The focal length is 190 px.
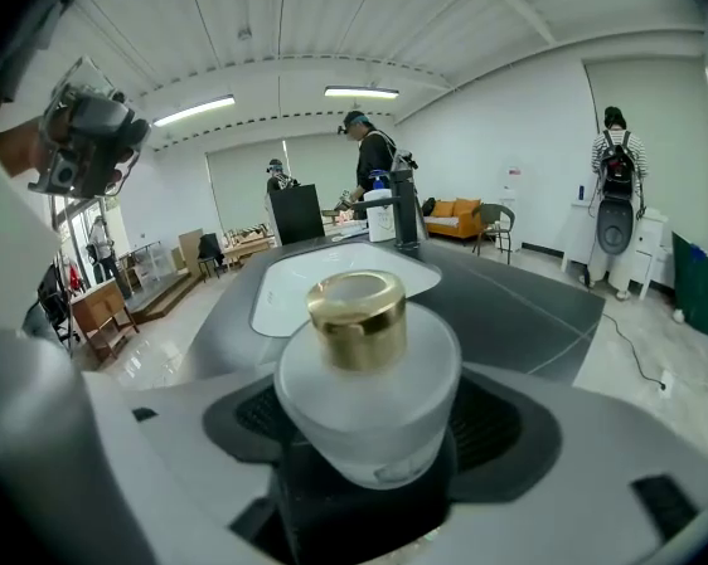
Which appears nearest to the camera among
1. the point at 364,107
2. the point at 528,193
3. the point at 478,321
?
the point at 478,321

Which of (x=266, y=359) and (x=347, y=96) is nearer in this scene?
(x=266, y=359)

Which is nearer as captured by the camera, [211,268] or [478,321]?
[478,321]

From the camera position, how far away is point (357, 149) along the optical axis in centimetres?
392.2

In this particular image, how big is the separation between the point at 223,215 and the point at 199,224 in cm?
56.1

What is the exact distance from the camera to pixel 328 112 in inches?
124.77

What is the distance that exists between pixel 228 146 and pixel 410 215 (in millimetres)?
4634

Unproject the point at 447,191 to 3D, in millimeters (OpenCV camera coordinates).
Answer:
(1750, -1710, 3086)

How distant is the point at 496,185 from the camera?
2147 mm

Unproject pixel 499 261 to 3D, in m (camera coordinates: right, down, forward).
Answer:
(1.731, -0.241, 1.885)

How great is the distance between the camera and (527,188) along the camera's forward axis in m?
1.74

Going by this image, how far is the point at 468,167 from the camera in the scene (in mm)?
2499

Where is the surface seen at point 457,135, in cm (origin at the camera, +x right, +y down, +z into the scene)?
(171.5, -249.5, 240.0)

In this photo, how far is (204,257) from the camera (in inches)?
125.63

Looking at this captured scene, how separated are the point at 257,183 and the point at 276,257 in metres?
4.07

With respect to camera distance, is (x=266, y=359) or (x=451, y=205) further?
(x=451, y=205)

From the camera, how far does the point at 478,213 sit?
2030mm

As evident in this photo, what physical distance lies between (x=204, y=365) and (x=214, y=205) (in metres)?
4.64

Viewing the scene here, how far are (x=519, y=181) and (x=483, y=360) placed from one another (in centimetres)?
286.5

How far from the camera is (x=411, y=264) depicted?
13.65 inches

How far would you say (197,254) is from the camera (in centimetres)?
330.9

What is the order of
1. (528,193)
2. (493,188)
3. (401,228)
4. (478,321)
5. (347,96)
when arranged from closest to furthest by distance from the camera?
1. (478,321)
2. (401,228)
3. (528,193)
4. (493,188)
5. (347,96)

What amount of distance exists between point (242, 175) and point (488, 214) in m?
4.56
